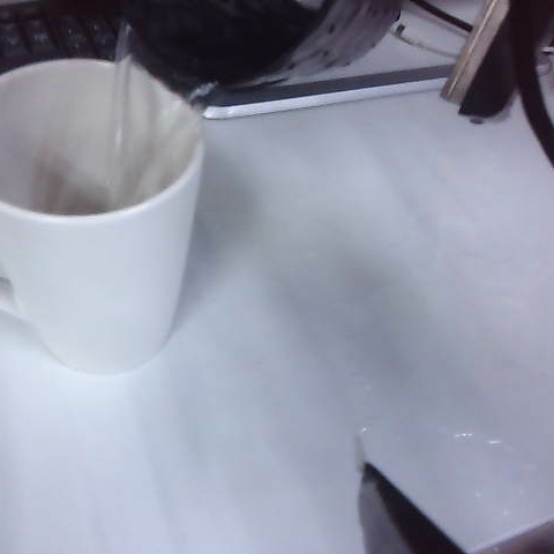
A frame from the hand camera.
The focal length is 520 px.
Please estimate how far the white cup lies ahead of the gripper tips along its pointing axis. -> approx. 93 mm
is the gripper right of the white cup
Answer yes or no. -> yes
